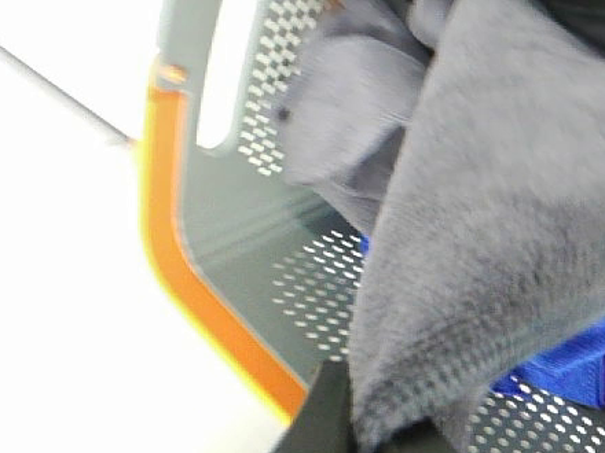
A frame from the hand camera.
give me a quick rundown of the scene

A grey laundry-style basket with holes in its sides and an orange rim sits against a bright white background. Grey cloth fills much of the view, with some blue material underneath it. Dark gripper tips show at the bottom edge.

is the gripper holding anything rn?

It looks to be holding a piece of grey fabric, pinched at the bottom of the view.

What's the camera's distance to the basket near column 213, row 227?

about 426 mm

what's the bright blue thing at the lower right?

It looks like a piece of blue fabric, partly covered by the grey cloth.

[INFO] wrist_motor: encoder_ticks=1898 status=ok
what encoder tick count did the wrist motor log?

The wrist motor logged 1898 ticks.

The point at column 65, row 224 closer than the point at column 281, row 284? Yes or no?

no

